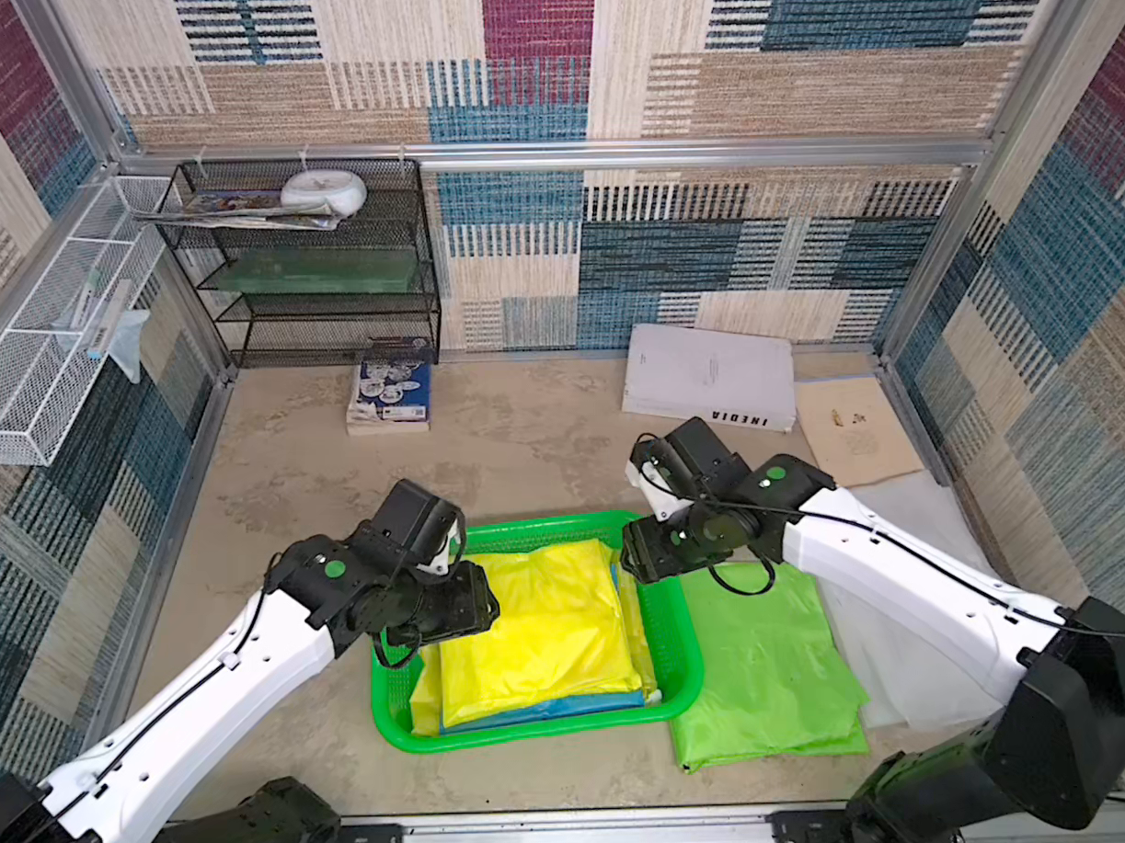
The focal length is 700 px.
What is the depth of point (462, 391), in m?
1.193
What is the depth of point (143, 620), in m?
0.988
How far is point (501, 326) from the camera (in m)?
1.220
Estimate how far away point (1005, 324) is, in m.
0.970
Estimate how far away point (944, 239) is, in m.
1.064
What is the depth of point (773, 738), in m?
0.813
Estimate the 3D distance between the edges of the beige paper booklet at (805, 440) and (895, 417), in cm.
16.2
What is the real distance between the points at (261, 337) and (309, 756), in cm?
69.2
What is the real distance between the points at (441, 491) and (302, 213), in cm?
44.4
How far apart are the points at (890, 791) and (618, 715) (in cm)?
27.6
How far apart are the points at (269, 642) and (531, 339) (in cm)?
83.8
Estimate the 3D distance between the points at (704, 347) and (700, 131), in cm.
36.6
